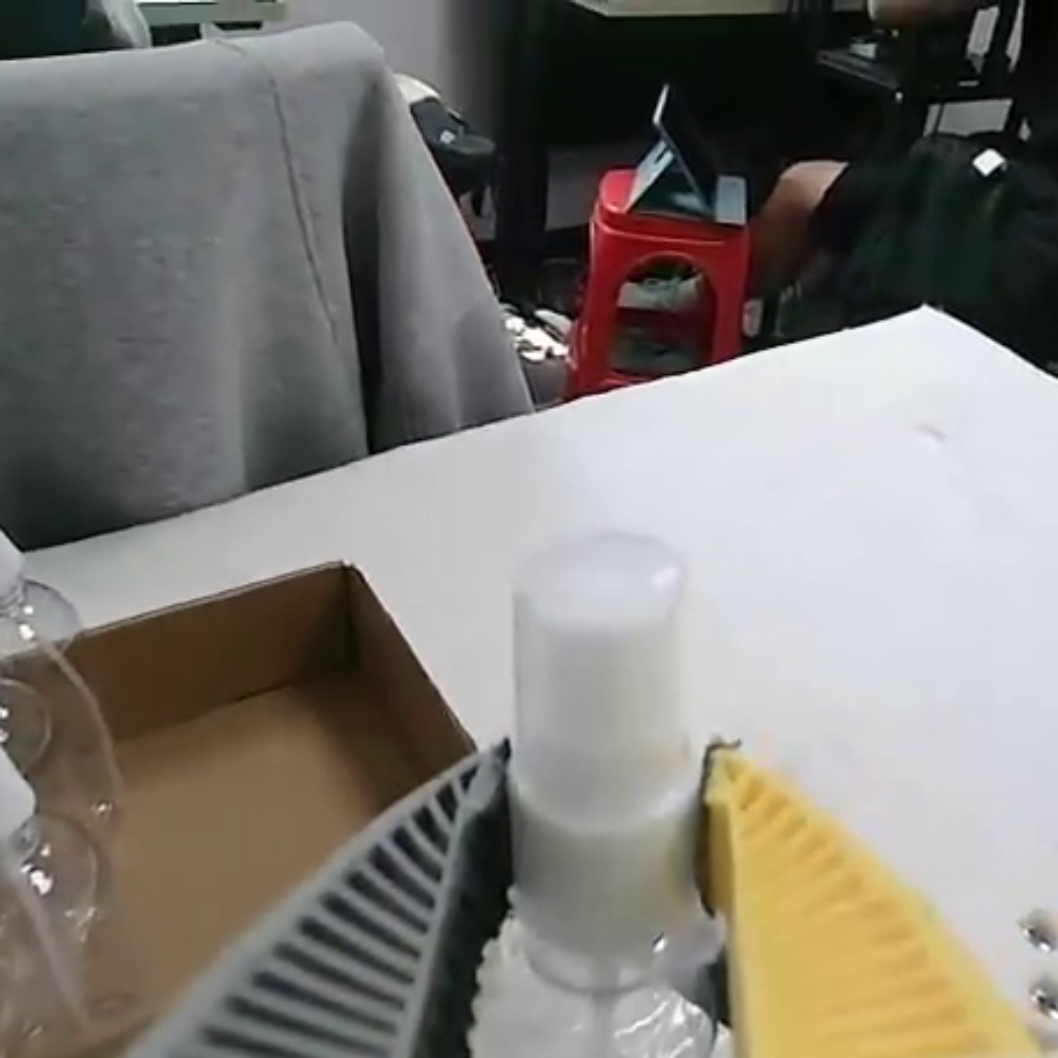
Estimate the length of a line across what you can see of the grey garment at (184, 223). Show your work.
Real span: about 19.8 cm
Endpoints: (165, 50), (217, 502)
Span in the image = sqrt((217 - 165)^2 + (502 - 50)^2) = 455 px
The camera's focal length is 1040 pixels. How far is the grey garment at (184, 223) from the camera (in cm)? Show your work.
Distance = focal length * real span / span in the image = 1040 * 19.8 / 455 = 45.3 cm
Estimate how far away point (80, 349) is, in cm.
44.7
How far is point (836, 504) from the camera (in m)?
0.546
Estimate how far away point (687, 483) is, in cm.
54.9
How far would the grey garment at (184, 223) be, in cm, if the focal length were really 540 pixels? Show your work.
Distance = focal length * real span / span in the image = 540 * 19.8 / 455 = 23.5 cm
